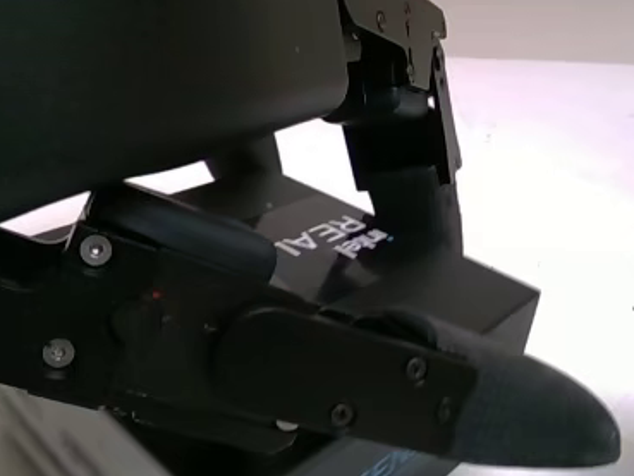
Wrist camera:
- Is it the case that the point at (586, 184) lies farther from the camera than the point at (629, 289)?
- yep
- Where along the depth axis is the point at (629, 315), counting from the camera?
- 7.3 in
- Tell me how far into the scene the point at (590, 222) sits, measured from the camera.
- 9.2 in
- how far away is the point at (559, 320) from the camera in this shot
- 7.2 in
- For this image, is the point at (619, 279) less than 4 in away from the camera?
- nope
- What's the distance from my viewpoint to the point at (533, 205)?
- 9.7 in
